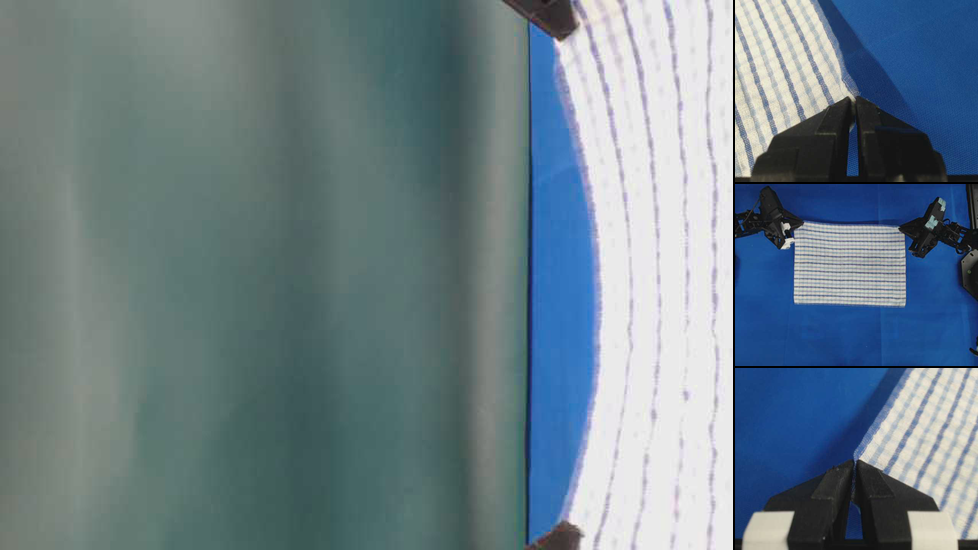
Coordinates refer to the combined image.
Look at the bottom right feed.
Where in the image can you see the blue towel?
(925, 429)

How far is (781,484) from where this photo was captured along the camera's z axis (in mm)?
197
